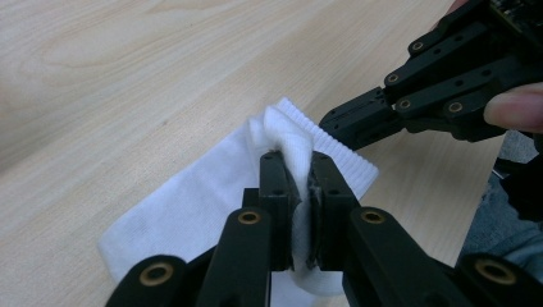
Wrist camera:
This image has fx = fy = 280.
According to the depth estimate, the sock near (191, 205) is 0.137 metres from the camera.
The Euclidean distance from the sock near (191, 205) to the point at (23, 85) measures 0.108 metres.
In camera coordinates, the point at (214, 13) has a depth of 0.203 metres.
